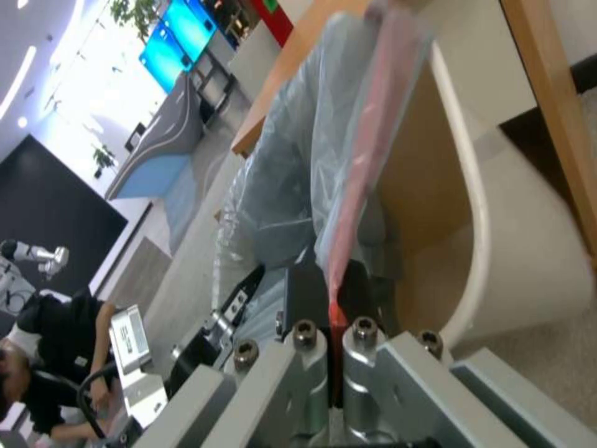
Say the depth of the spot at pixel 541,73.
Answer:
Around 12.9 in.
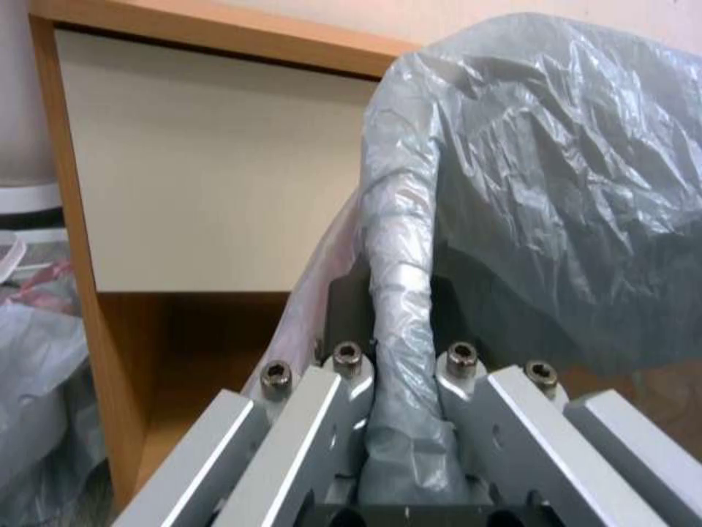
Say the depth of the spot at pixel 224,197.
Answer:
Around 10.5 in.
